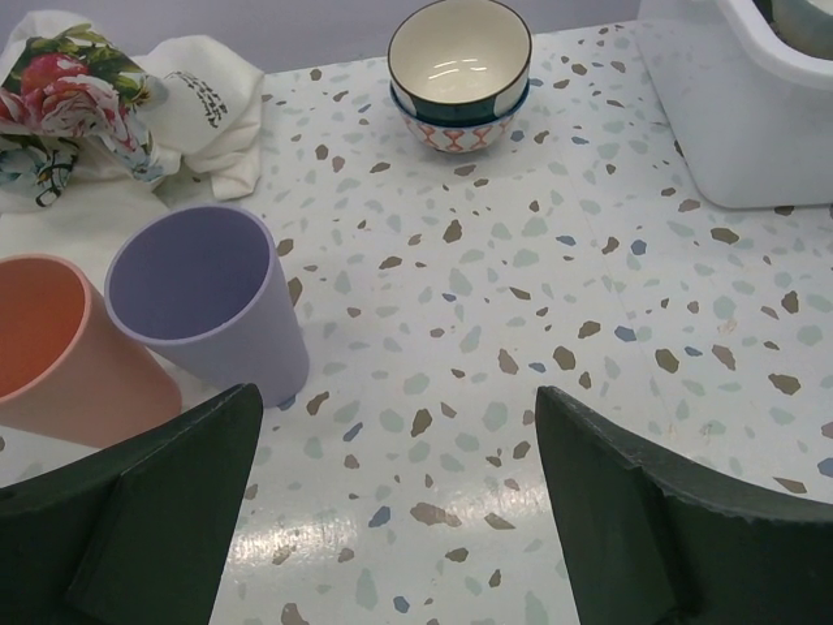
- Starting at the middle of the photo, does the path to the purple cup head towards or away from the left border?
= towards
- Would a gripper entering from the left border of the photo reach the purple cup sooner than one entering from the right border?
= yes
